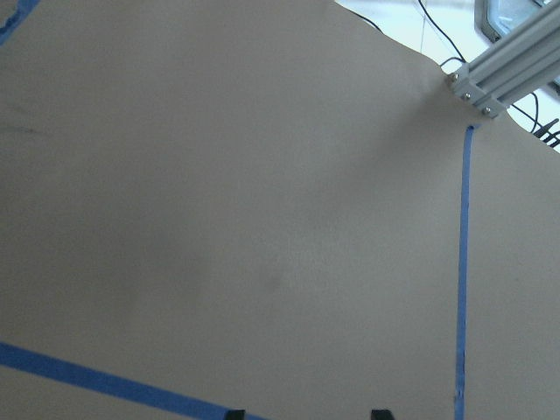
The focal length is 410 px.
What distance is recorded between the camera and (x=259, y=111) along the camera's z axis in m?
0.329

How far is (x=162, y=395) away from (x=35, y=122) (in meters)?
0.179

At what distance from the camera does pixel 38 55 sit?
26.3cm

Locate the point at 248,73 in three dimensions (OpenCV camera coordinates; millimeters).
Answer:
(-27, -114, 336)

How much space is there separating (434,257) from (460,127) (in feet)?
0.557

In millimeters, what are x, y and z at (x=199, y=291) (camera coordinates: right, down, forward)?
(-51, 50, 256)

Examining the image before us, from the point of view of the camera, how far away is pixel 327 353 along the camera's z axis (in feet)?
0.923

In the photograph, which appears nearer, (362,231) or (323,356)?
(323,356)

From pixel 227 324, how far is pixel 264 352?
0.031m

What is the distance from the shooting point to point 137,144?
10.73 inches

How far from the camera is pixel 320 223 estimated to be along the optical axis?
1.039ft

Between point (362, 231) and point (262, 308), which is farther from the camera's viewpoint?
point (362, 231)

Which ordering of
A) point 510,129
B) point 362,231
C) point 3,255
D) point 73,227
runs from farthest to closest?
point 510,129 → point 362,231 → point 73,227 → point 3,255

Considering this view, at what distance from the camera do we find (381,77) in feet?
1.361

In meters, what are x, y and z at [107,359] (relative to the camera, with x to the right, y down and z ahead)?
(-0.094, 0.080, 0.222)

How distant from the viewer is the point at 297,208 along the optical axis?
12.29 inches

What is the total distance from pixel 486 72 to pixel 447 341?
278 mm

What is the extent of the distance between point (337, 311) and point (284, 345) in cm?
5.0

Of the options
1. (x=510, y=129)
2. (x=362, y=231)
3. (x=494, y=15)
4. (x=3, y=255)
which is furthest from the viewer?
(x=494, y=15)

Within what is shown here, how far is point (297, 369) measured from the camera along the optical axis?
26.7 cm

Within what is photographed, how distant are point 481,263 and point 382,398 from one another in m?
0.172

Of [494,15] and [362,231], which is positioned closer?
[362,231]

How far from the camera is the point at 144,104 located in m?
0.285
